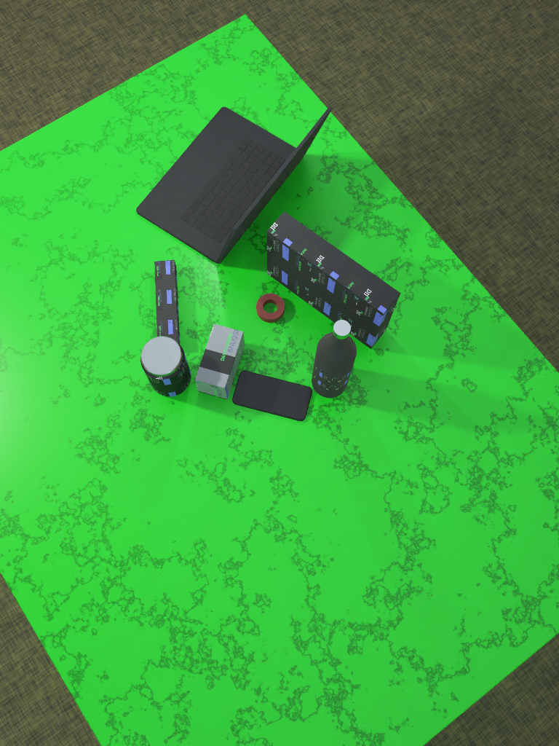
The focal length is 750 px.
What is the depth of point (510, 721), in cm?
211.5
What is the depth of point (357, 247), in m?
1.683
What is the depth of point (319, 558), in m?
1.468
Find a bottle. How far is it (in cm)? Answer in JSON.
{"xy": [334, 360], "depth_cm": 137.8}
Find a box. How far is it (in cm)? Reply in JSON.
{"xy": [167, 299], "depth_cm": 159.9}
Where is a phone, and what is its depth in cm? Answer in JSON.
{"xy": [272, 395], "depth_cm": 156.3}
